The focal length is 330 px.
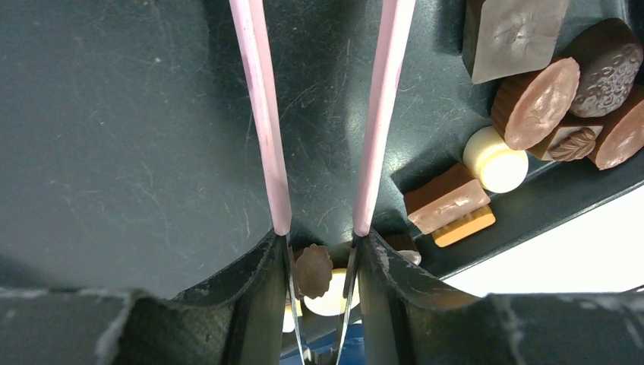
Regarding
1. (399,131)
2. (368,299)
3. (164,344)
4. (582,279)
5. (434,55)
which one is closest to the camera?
(164,344)

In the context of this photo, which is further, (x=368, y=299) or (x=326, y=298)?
(x=326, y=298)

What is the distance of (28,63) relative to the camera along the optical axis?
4.22 inches

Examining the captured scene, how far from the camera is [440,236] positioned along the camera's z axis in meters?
0.17

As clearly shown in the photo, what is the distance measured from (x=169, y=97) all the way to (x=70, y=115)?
0.04 metres

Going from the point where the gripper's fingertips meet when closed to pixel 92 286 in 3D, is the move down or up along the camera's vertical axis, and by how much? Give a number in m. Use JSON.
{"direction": "down", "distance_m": 0.042}

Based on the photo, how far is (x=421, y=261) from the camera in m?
0.18

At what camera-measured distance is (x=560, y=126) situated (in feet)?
0.44

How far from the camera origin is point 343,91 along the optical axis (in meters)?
0.13

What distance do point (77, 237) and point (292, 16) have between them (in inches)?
5.98

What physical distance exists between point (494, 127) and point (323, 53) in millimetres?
77

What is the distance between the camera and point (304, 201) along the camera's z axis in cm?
16.5

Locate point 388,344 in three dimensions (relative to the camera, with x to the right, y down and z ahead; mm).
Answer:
(13, 34, 69)

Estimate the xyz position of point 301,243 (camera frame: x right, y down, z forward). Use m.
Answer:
(-0.014, 0.034, 0.188)

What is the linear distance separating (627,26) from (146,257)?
0.24 metres

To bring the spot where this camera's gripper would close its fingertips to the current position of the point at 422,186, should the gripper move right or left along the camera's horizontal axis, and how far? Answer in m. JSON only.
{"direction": "right", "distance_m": 0.050}

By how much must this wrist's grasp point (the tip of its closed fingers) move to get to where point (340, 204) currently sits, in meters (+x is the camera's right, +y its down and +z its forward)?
(0.009, -0.008, 0.021)

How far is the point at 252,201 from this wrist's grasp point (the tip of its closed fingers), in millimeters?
38

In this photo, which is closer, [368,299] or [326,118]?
[368,299]

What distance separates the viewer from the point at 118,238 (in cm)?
16.7

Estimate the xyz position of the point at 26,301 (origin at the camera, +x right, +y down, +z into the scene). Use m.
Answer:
(-0.031, 0.012, 0.033)

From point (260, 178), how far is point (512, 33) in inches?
4.39

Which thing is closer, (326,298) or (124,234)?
(124,234)

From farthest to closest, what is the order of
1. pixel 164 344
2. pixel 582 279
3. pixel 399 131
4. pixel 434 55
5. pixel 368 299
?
pixel 582 279 → pixel 399 131 → pixel 434 55 → pixel 368 299 → pixel 164 344

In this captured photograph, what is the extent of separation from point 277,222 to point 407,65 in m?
0.07

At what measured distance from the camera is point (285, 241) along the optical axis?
0.12m

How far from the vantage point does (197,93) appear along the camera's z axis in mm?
120
